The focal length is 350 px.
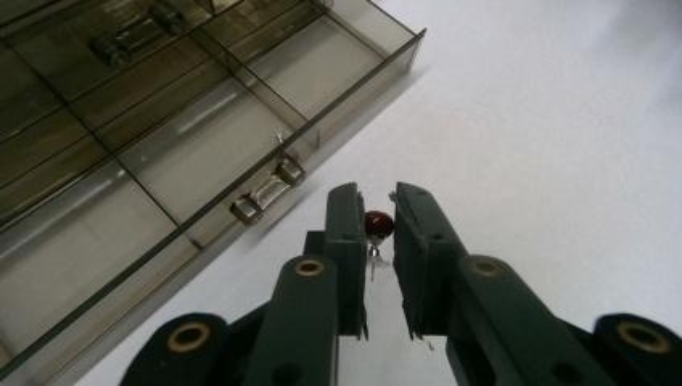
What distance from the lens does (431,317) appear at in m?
0.077

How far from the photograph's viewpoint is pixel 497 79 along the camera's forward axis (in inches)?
8.20

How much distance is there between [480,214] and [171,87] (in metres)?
0.166

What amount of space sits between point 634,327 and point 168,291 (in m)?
0.149

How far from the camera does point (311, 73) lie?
195 millimetres

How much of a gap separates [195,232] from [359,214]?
75mm

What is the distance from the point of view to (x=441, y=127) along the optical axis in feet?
0.622

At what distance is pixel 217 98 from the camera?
0.598ft

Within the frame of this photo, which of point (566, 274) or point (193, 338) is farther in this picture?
point (566, 274)

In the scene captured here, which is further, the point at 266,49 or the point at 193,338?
the point at 266,49

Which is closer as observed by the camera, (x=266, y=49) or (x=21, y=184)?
(x=21, y=184)

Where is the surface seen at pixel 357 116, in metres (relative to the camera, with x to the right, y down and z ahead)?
(0.009, -0.041, 0.188)

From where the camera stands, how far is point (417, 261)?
0.077m

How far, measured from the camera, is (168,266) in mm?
136

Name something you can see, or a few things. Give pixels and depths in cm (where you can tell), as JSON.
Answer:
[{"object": "small dark-red bead", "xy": [378, 222], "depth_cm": 8.8}, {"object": "clear handle", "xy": [271, 192]}]

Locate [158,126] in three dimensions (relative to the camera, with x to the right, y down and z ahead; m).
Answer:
(-0.090, -0.033, 0.171)

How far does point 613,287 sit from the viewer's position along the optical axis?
160mm

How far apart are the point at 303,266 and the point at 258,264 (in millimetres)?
87
